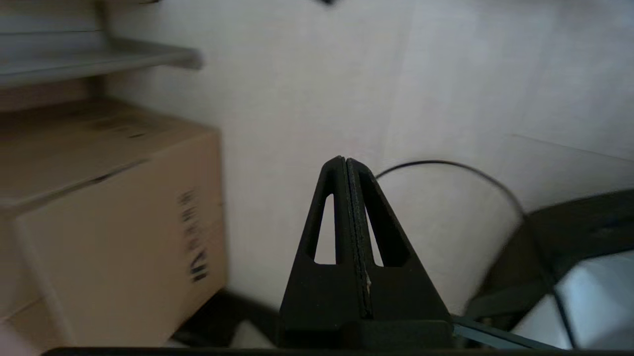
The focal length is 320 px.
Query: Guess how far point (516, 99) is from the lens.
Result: Around 0.518m.
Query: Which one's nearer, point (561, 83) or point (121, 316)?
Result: Point (561, 83).
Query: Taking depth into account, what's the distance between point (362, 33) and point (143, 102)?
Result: Around 0.669m.
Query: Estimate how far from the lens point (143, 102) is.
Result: Around 0.917m.
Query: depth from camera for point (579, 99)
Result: Around 0.482m.
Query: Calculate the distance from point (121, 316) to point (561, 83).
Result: Around 0.928m.
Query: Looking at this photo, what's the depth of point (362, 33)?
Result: Around 0.580m.
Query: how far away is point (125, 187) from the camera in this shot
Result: Around 0.627m.
